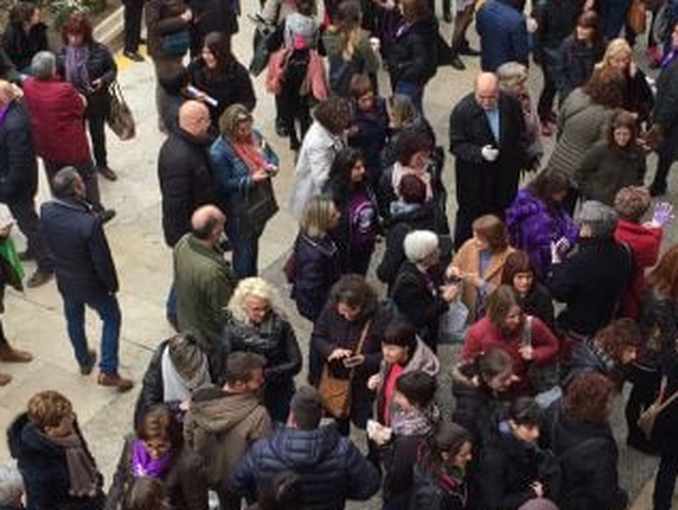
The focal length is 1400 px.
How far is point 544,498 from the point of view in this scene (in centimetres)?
672

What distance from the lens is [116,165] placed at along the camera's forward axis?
1194 cm

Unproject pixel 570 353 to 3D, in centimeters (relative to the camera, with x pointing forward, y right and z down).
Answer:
(849, 142, 60)

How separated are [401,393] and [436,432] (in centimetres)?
30

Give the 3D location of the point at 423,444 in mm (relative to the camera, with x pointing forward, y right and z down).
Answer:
(6799, 414, 930)

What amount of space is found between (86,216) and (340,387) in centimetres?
199

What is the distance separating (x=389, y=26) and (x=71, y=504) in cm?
573

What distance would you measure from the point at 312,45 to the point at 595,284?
3.56 metres

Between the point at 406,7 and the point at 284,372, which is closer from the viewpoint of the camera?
the point at 284,372

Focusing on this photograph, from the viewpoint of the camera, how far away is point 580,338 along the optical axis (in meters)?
8.52

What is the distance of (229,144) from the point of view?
361 inches

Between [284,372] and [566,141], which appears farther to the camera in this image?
[566,141]

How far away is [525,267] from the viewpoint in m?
7.91

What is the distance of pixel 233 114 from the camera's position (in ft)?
30.0

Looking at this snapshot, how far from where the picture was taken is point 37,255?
10577mm

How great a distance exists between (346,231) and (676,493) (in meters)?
2.61

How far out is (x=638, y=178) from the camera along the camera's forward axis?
975 cm

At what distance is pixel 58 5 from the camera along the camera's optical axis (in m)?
13.6

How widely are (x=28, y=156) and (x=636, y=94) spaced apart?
4.38 m

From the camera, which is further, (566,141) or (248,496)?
(566,141)

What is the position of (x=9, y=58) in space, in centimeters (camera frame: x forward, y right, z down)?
(1066, -246, -147)
